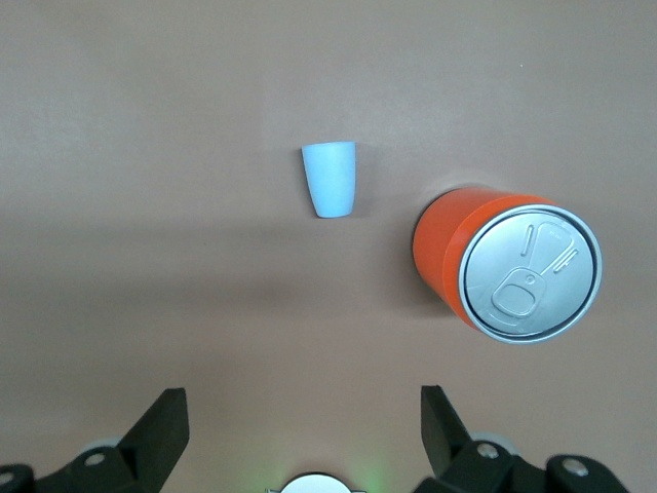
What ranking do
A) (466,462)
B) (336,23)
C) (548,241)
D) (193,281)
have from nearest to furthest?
(466,462), (548,241), (336,23), (193,281)

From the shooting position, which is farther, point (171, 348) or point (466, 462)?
point (171, 348)

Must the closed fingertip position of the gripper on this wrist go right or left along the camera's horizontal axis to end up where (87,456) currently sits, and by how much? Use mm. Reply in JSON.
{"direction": "left", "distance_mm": 55}

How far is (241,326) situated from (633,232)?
2.178 ft

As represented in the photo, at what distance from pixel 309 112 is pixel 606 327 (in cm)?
61.3

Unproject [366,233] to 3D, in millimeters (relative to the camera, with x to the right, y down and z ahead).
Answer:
(58, -23, 641)

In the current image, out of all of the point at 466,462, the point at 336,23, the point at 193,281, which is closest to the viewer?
the point at 466,462

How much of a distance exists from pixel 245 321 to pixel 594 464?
2.019 feet

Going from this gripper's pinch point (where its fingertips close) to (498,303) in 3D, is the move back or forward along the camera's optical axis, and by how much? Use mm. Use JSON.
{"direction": "forward", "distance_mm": 298}

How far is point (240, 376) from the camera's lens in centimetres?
69.1

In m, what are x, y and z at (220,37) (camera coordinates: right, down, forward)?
(-0.163, -0.309, 0.578)

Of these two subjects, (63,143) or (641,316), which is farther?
(641,316)

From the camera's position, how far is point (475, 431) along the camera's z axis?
71.6 cm

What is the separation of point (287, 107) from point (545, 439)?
28.88 inches

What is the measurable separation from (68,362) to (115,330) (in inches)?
4.22

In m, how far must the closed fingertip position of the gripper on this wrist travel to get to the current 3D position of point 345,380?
0.558

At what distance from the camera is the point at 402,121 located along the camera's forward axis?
60.5cm

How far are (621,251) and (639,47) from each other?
0.308 meters

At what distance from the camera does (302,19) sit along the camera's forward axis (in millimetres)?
574

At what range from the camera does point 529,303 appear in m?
0.462

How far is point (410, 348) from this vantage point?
0.682 m

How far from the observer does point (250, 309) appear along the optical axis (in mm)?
666

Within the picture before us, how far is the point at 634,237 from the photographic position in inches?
25.29

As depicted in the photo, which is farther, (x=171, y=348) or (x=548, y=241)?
(x=171, y=348)

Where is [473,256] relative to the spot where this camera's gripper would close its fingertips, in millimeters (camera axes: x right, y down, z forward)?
(173, -50, 287)

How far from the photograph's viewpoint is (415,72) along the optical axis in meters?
0.589

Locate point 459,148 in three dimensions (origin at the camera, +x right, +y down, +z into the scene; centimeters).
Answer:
(19.8, -15.4, 61.3)
